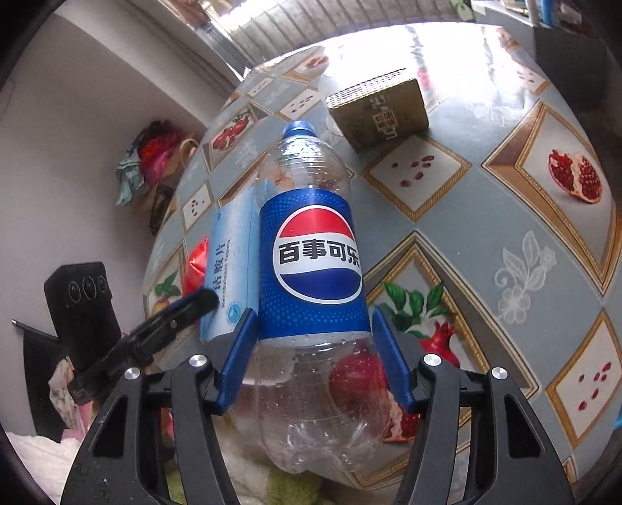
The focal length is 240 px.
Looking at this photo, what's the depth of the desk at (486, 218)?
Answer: About 5.0 inches.
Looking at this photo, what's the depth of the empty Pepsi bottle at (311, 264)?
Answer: About 4.6 inches.
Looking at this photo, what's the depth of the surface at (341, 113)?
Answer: About 6.2 inches.
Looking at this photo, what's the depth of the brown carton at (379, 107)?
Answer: About 5.9 inches.
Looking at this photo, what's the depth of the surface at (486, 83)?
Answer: About 6.0 inches.
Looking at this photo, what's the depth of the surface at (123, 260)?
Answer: About 43.0 inches.
